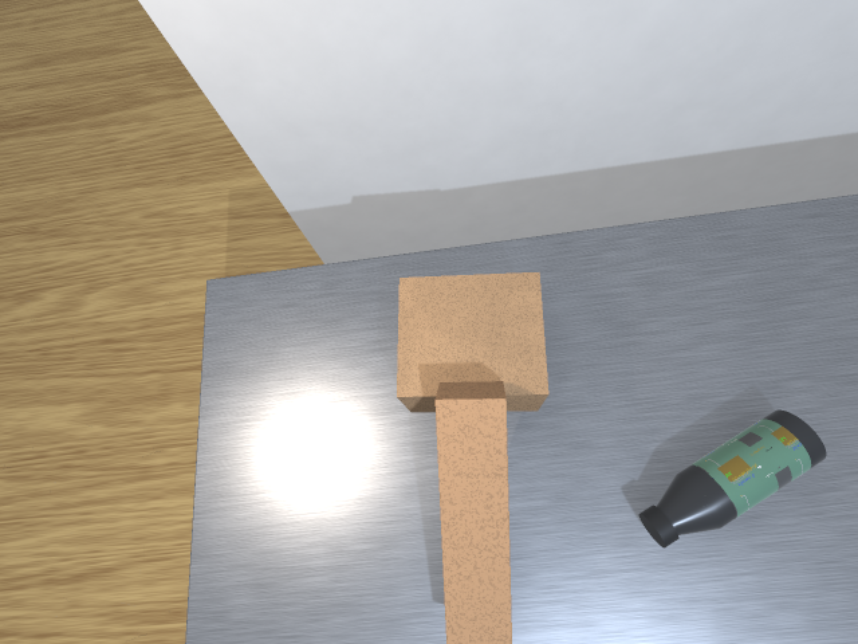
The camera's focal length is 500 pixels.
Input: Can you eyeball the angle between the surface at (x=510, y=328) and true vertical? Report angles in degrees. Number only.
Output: 90
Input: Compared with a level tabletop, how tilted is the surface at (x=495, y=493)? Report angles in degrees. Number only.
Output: 28
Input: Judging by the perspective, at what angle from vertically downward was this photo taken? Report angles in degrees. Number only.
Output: 20
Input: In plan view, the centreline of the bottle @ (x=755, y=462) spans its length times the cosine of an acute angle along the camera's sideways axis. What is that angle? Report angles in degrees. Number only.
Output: 30
